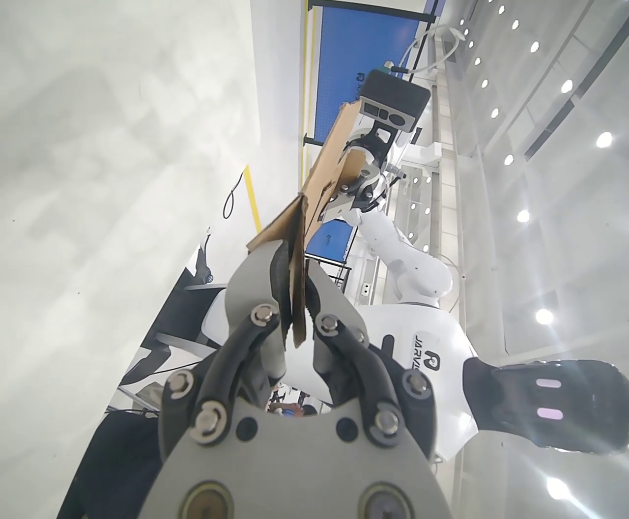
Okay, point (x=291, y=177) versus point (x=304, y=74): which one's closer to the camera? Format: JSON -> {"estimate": "point (x=304, y=74)"}
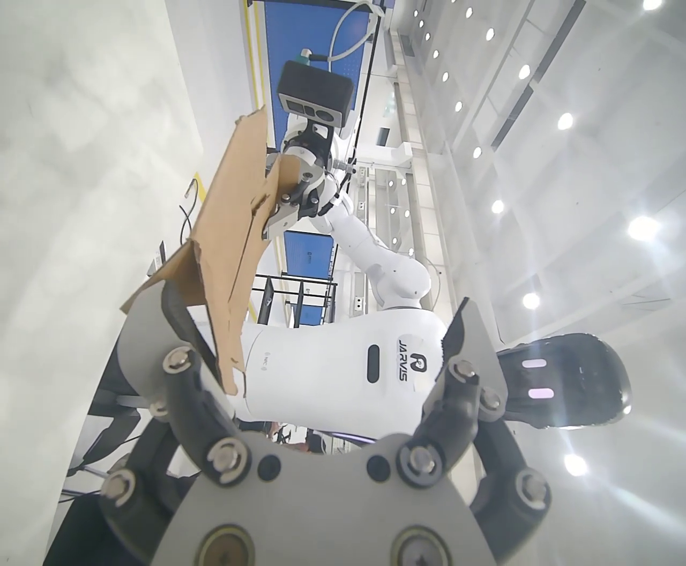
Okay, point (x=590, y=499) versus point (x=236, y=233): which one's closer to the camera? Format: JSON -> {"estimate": "point (x=236, y=233)"}
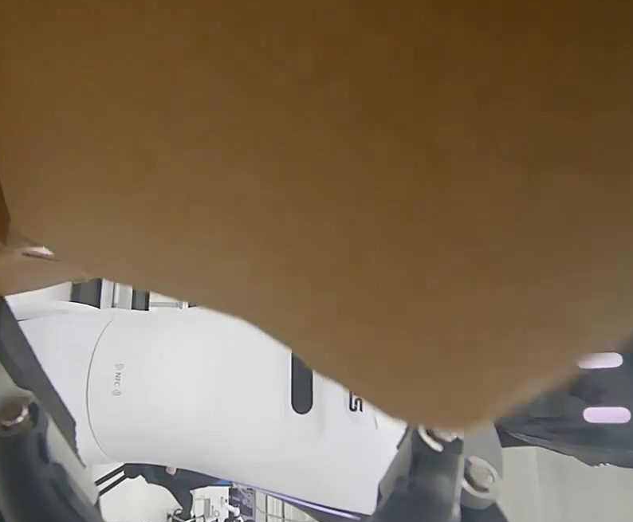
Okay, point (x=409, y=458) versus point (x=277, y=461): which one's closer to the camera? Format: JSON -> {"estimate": "point (x=409, y=458)"}
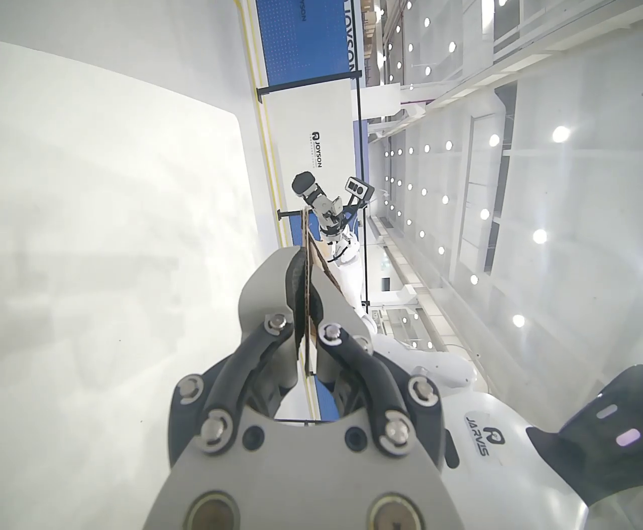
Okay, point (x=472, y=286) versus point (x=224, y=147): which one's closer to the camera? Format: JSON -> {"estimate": "point (x=224, y=147)"}
